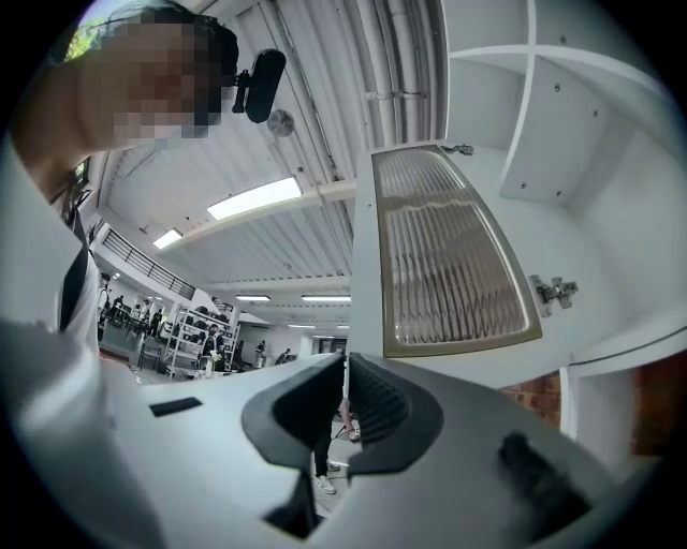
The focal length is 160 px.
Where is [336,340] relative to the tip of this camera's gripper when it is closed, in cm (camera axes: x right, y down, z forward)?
(-34.0, 228.4, 529.3)

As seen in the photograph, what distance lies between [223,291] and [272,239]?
3.275m

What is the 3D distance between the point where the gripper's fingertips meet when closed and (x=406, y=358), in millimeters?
112

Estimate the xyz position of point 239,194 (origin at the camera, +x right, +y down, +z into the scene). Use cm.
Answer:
(-102.2, -75.9, 130.0)

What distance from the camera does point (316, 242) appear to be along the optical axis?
2.512 metres

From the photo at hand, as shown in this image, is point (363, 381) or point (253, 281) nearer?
point (363, 381)

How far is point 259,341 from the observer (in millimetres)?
5089

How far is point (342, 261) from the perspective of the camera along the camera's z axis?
2915 millimetres

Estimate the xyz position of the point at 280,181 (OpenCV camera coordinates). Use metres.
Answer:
(-0.554, -0.776, 1.204)

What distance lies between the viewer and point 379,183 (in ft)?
1.182

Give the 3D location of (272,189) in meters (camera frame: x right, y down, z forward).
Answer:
(-0.657, -0.747, 1.265)

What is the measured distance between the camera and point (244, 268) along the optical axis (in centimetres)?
332.3

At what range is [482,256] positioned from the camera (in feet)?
0.666

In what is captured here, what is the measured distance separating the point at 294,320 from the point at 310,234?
382.9 cm

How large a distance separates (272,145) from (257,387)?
6.059 ft

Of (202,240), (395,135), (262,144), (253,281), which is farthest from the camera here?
(253,281)

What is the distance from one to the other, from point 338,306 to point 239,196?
3623mm

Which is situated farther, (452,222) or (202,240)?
(202,240)

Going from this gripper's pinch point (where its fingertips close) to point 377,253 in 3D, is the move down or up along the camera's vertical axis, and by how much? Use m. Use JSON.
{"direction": "up", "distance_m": 0.086}

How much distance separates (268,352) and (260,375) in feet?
20.238

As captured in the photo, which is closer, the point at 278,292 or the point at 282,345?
the point at 278,292

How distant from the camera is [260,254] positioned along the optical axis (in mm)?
2856

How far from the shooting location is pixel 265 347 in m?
5.021

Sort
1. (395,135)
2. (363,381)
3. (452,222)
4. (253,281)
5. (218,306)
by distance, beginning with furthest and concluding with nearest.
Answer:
(218,306)
(253,281)
(395,135)
(452,222)
(363,381)

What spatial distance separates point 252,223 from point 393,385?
2.666 m

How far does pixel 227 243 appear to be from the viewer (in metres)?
2.585

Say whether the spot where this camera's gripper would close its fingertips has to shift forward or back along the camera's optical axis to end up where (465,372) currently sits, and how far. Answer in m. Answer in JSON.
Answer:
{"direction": "forward", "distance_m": 0.036}
